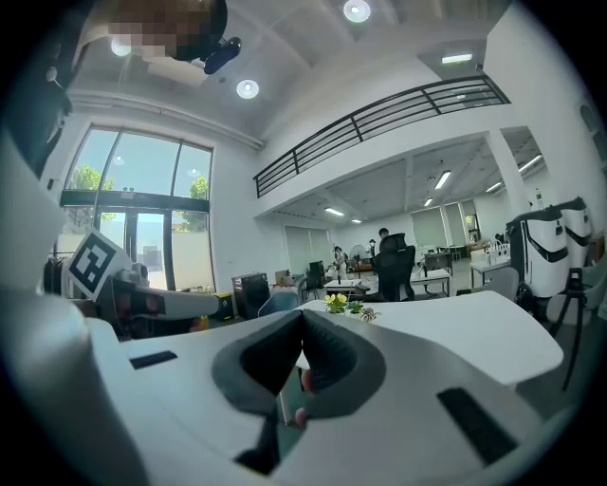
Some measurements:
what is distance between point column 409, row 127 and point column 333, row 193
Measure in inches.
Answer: Approximately 88.2 in
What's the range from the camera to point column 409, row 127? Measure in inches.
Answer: Approximately 60.6 in
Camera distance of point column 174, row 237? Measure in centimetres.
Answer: Approximately 249.7 cm
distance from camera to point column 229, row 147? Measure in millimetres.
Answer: Approximately 3466 mm
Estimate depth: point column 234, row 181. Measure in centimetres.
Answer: Approximately 352.0 cm
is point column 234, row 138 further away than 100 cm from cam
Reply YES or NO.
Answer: YES
